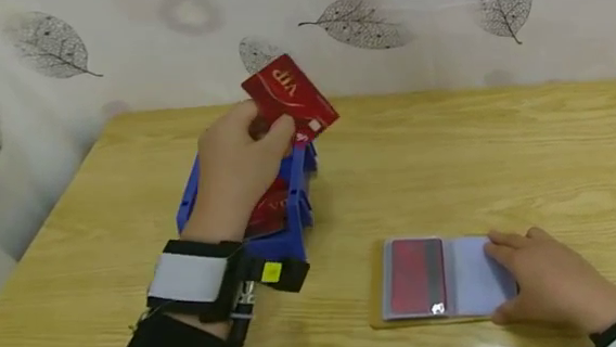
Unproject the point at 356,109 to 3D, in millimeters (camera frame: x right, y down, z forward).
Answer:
(68, -100, 741)

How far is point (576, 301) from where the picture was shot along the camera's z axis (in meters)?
0.40

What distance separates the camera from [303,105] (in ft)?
1.58

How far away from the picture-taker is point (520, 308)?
0.46m

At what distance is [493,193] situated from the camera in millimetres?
593

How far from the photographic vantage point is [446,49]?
0.66m

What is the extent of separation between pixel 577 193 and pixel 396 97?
30.3 cm

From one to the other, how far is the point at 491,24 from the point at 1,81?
0.60 m

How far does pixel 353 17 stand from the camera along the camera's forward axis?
2.085 ft

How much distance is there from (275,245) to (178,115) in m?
0.32

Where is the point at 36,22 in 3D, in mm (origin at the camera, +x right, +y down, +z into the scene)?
(-317, -205, 691)

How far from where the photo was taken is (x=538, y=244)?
0.48 metres

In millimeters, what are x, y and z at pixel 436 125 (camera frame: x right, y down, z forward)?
(173, -71, 687)

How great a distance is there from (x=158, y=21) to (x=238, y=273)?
1.350ft

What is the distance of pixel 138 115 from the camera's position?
2.658ft

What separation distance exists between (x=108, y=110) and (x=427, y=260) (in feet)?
1.71

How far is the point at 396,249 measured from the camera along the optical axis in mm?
565

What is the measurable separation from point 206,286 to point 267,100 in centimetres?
17.0
